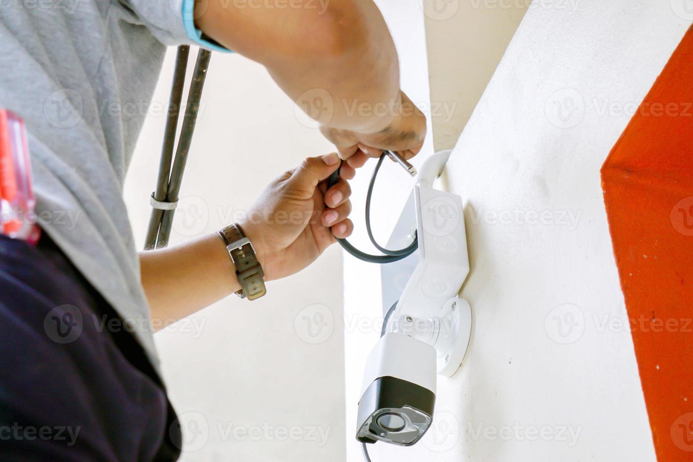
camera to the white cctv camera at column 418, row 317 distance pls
roughly 0.586 m
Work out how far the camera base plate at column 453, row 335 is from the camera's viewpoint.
roughly 0.565 m
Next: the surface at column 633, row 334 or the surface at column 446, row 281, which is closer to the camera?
the surface at column 633, row 334
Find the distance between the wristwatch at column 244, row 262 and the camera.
roughly 0.641 m
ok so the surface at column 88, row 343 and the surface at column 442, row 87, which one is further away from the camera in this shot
the surface at column 442, row 87
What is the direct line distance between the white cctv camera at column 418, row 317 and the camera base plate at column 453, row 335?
roughly 0.034 m
